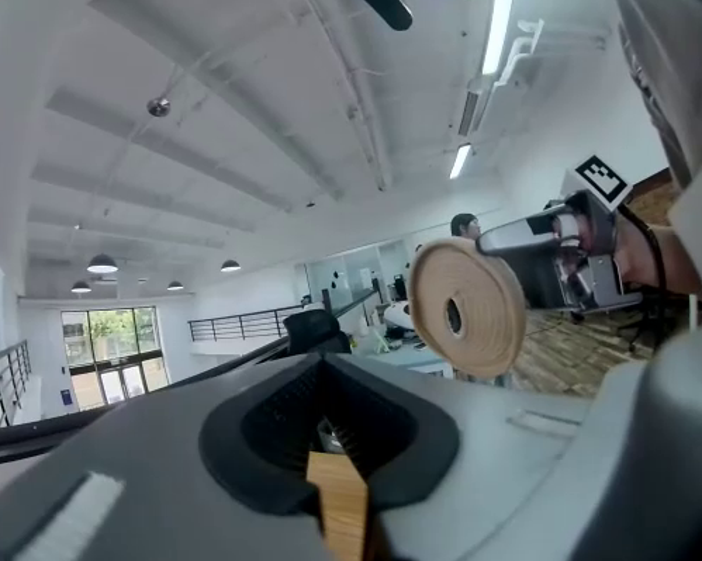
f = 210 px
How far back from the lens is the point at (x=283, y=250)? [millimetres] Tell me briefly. The camera sees the point at (x=283, y=250) at a depth of 5979 millimetres.
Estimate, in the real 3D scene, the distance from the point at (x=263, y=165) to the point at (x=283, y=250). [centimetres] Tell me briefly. The point at (x=283, y=250) lies at a distance from the point at (x=263, y=165) of about 283.9 centimetres.
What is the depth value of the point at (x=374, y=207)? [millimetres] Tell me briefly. The z-distance from the camera to the point at (x=374, y=207) is 5439 millimetres.
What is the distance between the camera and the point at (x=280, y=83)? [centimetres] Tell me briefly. The z-distance from the camera to the point at (x=280, y=83) is 183.3 centimetres.
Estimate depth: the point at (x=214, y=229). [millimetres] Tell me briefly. The point at (x=214, y=229) is at a depth of 5258 millimetres.
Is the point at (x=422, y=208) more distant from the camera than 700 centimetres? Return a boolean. false
